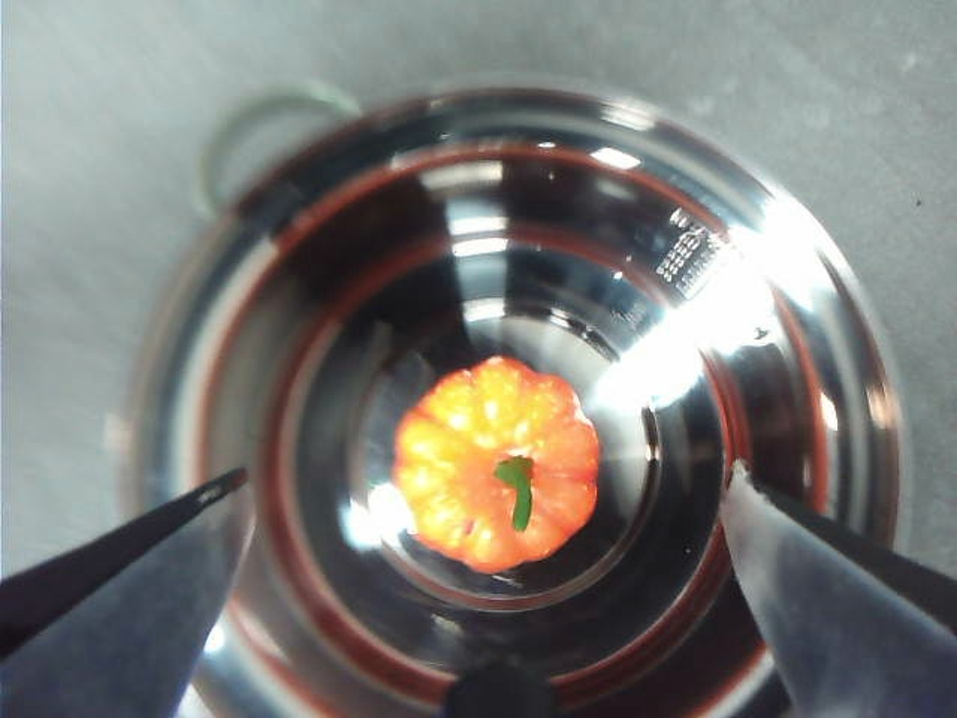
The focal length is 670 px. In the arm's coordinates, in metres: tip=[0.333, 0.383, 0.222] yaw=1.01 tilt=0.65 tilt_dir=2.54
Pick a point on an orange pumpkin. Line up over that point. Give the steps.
Orange pumpkin: pixel (497, 448)
Going straight down, the gripper lands at: (477, 510)
Offset right in the image ≈ 0.007 m
Offset up in the image ≈ 0.021 m
Image right, in the arm's axes = (cos(yaw), sin(yaw)) = (cos(1.01), sin(1.01)) = (0.532, 0.847)
Image up, in the arm's axes = (-sin(yaw), cos(yaw)) = (-0.847, 0.532)
Move = offset right × image right + offset up × image up = 0.007 × (0.532, 0.847) + 0.021 × (-0.847, 0.532) = (-0.014, 0.017) m
Goal = tip + move = (0.333, 0.383) + (-0.014, 0.017) = (0.319, 0.400) m
Distance to move = √((-0.014)² + 0.017²) = 0.022 m
Lined up already (within 0.02 m)? 0.022 ≥ 0.02, so no
